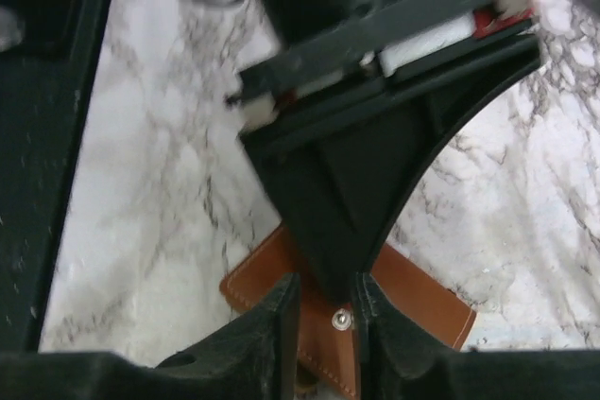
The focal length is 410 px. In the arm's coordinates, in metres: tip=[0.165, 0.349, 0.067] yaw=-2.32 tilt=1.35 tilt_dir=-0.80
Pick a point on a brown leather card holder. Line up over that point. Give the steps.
Brown leather card holder: at (423, 300)
Spot straight below the gripper: (305, 320)
Gap right in the image ≈ 0.055 m
Gap up in the image ≈ 0.008 m
Image right, in the arm's axes = (cos(yaw), sin(yaw)) = (cos(-2.32), sin(-2.32)) = (-0.681, -0.732)
Image up, in the arm's axes = (-sin(yaw), cos(yaw)) = (0.732, -0.681)
Move = gap right × image right + gap up × image up = 0.055 × (-0.681, -0.732) + 0.008 × (0.732, -0.681) = (-0.032, -0.046) m
Goal = tip + move = (0.165, 0.349) + (-0.032, -0.046) = (0.133, 0.303) m
Length of the move = √((-0.032)² + (-0.046)²) = 0.056 m
Lined up before the move (within 0.02 m)? 0.056 ≥ 0.02, so no
